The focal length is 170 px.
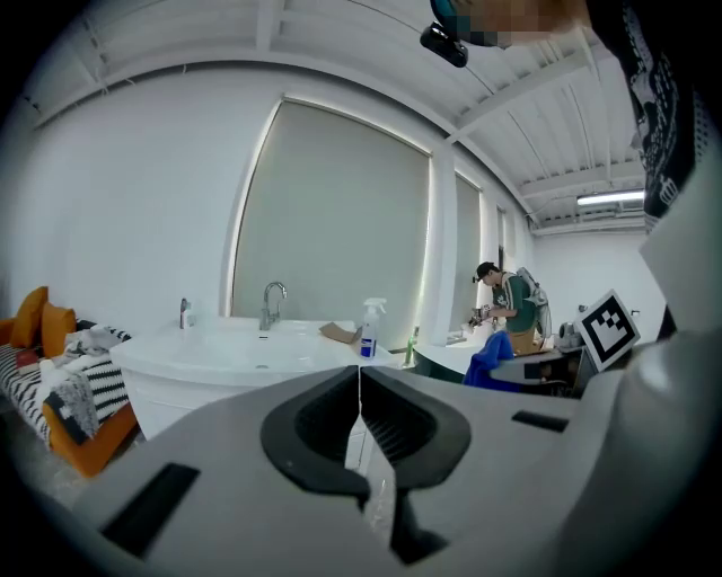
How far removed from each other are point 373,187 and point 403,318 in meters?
1.157

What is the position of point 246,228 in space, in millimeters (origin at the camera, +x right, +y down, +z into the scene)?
(-707, -374, 936)

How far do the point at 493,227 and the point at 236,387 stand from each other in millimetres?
3036

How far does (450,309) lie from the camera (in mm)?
1489

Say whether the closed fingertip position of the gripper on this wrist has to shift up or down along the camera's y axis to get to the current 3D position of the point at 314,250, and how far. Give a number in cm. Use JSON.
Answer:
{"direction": "up", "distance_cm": 30.1}

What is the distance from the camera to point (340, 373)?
9.5 centimetres

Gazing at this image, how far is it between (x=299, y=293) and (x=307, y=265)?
196 mm

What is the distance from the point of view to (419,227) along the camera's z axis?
1.506 metres

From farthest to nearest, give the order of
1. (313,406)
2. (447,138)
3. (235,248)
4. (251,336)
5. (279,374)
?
(447,138)
(235,248)
(251,336)
(279,374)
(313,406)

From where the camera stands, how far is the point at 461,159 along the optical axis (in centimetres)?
154.0

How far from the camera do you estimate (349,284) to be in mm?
1245

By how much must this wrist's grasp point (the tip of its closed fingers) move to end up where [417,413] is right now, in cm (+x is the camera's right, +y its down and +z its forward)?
(1.7, -0.1, -5.0)

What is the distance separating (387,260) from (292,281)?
29.65 inches

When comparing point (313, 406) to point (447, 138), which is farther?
point (447, 138)

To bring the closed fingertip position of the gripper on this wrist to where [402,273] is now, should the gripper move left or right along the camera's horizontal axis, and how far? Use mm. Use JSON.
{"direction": "right", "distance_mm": 372}

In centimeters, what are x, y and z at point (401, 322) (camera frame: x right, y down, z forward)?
(38.3, 32.2, 148.8)

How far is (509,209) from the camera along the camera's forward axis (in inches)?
86.33

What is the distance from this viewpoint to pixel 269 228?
99.3 cm

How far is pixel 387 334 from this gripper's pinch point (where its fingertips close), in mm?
1388

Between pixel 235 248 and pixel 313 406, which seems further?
pixel 235 248

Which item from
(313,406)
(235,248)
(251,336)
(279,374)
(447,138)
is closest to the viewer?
(313,406)

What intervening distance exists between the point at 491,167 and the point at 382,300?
2437mm

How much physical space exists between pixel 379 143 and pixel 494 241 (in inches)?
79.66

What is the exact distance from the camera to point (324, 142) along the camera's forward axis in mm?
1087

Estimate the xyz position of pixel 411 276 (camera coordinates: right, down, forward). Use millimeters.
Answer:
(477, -95, 1498)

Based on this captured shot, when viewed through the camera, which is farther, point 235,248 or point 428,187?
point 428,187

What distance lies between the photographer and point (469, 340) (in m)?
2.022
